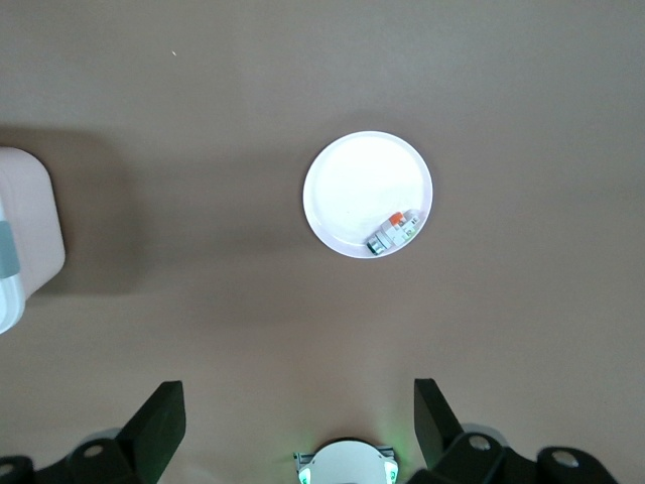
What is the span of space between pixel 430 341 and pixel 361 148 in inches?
13.47

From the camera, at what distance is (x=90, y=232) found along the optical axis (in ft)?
1.921

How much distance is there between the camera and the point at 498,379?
0.687 meters

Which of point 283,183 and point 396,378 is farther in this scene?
point 396,378

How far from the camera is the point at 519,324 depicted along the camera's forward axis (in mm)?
650

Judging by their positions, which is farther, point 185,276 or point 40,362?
point 40,362

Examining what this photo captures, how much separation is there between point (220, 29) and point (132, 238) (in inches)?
12.74

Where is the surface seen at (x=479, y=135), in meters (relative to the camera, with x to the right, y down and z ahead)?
(0.218, -0.152, 0.548)

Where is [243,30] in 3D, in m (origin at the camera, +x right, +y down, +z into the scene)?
(-0.105, -0.275, 0.500)

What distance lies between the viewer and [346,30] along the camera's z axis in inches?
19.78

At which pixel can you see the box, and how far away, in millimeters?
[25, 237], 485 millimeters

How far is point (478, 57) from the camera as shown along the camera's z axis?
20.30 inches

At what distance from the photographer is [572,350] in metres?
0.669

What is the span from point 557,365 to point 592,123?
0.408 metres

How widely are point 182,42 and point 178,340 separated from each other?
451mm

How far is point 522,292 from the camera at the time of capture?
630mm

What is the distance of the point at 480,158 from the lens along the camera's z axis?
0.559m

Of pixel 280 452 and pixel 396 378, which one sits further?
pixel 280 452
